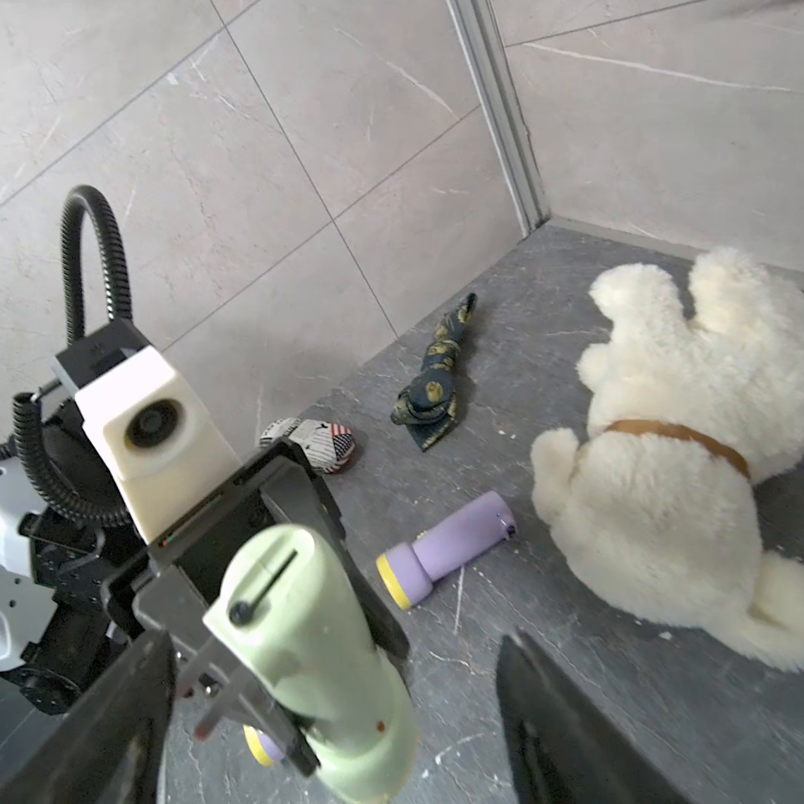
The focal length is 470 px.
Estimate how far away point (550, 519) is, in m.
0.314
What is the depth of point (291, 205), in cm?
67.0
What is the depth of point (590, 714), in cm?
6.9
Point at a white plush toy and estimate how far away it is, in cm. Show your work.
Location: (721, 390)
Endpoints: (659, 622), (785, 280)
Span in pixels = √((785 − 659)² + (622 − 280)²) = 364 px
Physical span ≈ 22.3 cm
Depth = focal length × physical span ÷ span in pixels = 470 × 22.3 ÷ 364 = 28.8 cm
